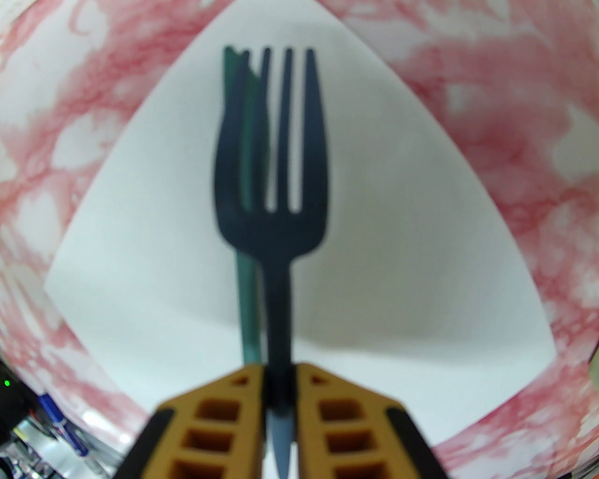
Prompt: What's the distance to the knife at pixel (248, 299) from the camera position?
Response: 10.8 cm

Prompt: farther from camera: the dark fork at pixel (273, 234) or the napkin at pixel (397, 280)?
Response: the napkin

Prompt: i need the depth for point (131, 138)
Response: 10.6 cm

Prompt: Let me know the depth of point (235, 307).
Response: 11.3 cm

